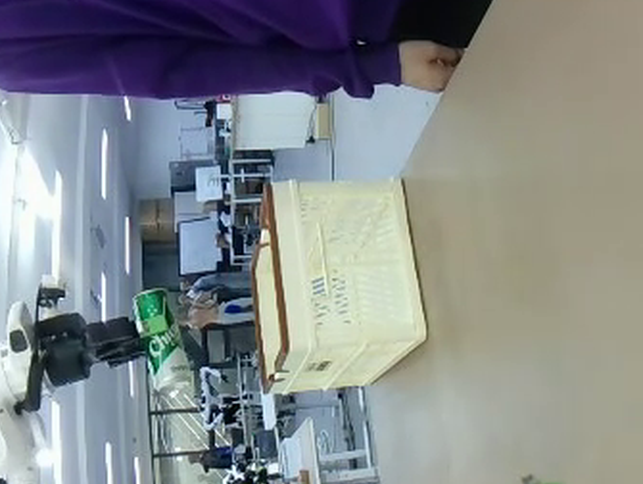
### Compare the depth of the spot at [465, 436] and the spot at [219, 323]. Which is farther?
I'd go with the spot at [219, 323].

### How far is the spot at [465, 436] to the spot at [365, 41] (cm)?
Approximately 52.7 cm.

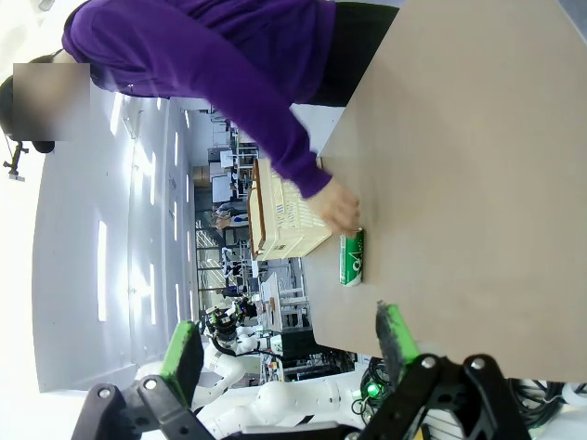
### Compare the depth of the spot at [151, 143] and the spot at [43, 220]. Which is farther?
I'd go with the spot at [151, 143].

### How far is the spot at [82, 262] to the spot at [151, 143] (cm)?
Approximately 295.0 cm.

